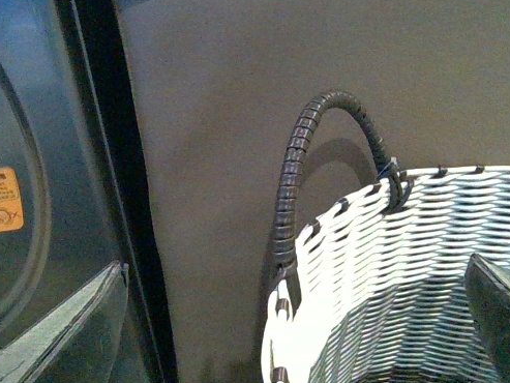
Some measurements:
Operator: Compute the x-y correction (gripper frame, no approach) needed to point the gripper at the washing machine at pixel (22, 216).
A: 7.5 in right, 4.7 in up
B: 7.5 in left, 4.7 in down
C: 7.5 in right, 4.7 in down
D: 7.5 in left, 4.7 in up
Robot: B: 7.5 in left, 4.7 in down
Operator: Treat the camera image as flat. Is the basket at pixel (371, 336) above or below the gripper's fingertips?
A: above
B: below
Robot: B: below
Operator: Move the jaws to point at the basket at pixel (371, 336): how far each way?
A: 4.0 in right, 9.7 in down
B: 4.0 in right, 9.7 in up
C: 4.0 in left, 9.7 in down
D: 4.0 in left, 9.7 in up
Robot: A: 4.0 in right, 9.7 in down
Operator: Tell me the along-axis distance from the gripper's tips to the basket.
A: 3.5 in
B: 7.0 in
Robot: B: 7.0 in
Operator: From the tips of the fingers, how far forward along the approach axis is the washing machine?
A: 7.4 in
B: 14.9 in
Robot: A: 7.4 in
